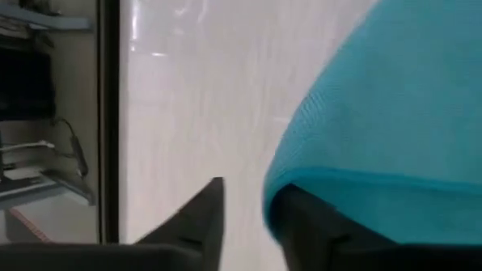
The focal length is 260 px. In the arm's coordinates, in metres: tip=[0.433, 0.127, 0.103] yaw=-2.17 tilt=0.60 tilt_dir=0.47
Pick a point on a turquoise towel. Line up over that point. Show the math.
Turquoise towel: pixel (380, 148)
Where the gripper would land: (310, 163)
Offset right in the image ≈ 0.046 m
Offset up in the image ≈ 0.017 m
Image right, in the arm's axes = (cos(yaw), sin(yaw)) = (cos(-2.17), sin(-2.17)) = (-0.564, -0.826)
Image up, in the arm's axes = (-sin(yaw), cos(yaw)) = (0.826, -0.564)
Move = offset right × image right + offset up × image up = 0.046 × (-0.564, -0.826) + 0.017 × (0.826, -0.564) = (-0.012, -0.048) m
Goal = tip + move = (0.433, 0.127) + (-0.012, -0.048) = (0.421, 0.079) m
Distance to move = √((-0.012)² + (-0.048)²) = 0.049 m
Lined up to begin with (within 0.02 m)? 0.049 ≥ 0.02, so no
